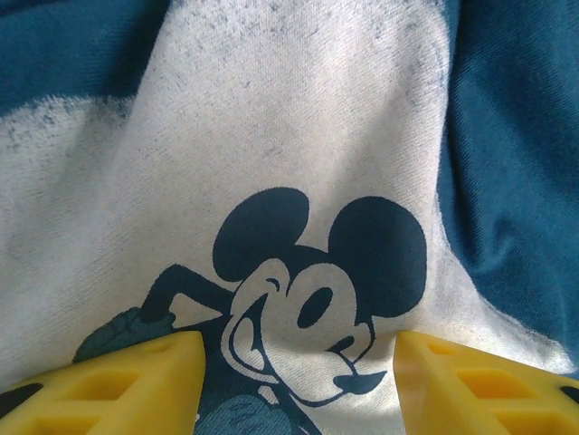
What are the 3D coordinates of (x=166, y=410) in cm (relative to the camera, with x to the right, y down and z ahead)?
(-2.5, 3.8, 7.0)

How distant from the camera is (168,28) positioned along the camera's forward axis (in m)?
0.068

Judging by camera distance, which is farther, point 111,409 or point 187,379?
point 187,379

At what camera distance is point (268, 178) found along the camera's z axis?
8.1cm

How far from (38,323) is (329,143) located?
0.237 feet

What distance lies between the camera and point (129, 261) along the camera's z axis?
77mm

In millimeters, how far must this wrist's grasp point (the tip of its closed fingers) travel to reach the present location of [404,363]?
27

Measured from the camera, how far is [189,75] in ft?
0.228

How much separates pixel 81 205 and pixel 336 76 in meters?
0.060

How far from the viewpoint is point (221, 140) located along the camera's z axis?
2.93 inches

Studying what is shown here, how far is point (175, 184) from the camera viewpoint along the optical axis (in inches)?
2.94

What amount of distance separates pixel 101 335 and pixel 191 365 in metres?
0.021

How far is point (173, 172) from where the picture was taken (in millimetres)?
74

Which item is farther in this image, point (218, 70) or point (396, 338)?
point (396, 338)

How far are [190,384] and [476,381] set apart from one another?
0.209 ft

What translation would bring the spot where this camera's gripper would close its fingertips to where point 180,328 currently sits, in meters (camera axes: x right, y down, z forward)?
(-0.028, -0.009, -0.009)

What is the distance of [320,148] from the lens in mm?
80

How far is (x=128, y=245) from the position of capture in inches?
2.98

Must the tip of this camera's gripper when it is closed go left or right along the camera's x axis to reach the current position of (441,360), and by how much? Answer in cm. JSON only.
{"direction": "right", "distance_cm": 3.0}

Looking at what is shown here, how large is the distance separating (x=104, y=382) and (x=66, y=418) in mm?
13

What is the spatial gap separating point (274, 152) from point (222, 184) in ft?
0.044

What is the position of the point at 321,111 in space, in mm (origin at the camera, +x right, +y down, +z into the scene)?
(6, -23, 77)

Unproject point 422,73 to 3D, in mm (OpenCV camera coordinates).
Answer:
(28, -31, 76)
